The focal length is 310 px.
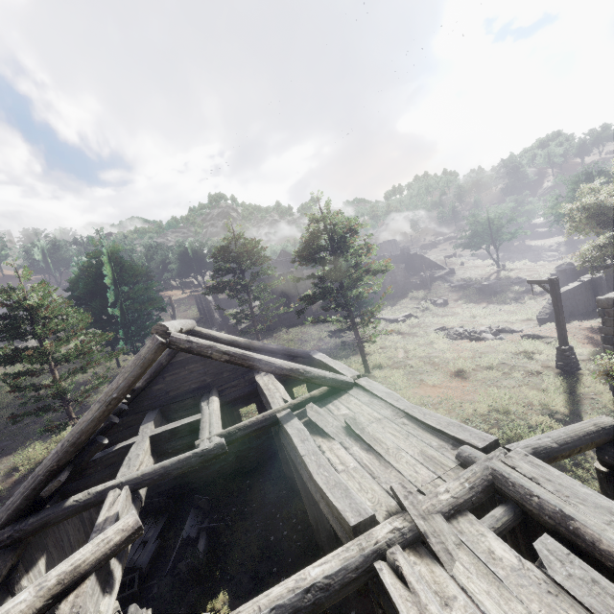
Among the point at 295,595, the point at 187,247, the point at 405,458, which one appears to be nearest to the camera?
the point at 295,595

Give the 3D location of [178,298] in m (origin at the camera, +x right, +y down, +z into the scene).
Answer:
(-28.32, -1.80, 67.88)

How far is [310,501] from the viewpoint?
8820mm

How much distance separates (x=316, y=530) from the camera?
29.7 ft

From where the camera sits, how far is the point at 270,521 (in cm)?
1059

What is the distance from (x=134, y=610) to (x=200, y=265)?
67819 mm

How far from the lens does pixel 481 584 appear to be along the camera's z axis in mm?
3365

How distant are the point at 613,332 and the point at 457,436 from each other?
1175 cm

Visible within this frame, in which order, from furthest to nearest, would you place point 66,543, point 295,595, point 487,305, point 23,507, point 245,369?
point 487,305
point 245,369
point 66,543
point 23,507
point 295,595

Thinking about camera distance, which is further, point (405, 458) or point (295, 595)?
point (405, 458)

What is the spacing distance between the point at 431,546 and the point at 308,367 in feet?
17.0

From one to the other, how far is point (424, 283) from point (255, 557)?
4239 centimetres

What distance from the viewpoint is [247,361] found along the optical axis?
7.93 meters

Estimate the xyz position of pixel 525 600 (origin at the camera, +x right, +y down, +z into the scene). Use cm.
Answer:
(222, 298, 312)

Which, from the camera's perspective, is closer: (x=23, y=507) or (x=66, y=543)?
(x=23, y=507)

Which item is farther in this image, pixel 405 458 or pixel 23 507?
pixel 23 507

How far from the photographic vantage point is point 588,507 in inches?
144

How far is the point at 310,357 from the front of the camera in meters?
13.2

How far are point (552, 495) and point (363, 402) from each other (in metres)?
4.35

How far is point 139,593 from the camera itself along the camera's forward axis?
8.60m

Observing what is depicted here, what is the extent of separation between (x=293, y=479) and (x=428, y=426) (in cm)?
708

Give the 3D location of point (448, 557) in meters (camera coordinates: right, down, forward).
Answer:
(1.70, 3.02, 3.70)

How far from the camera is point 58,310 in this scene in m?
14.2
